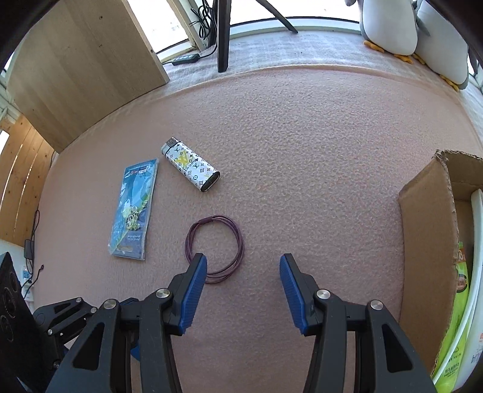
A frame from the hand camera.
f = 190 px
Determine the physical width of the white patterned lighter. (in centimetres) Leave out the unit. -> 2.2
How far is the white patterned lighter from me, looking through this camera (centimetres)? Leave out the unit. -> 16.2
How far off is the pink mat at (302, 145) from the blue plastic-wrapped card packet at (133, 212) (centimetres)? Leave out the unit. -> 17.7
